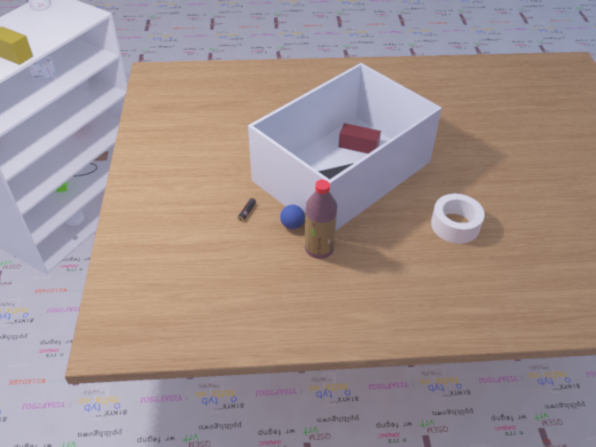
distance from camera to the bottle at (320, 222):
128 centimeters
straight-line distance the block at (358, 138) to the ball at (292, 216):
33 centimeters
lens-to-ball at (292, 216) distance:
139 centimeters
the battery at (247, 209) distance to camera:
145 centimeters
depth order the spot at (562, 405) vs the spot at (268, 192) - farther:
the spot at (562, 405)
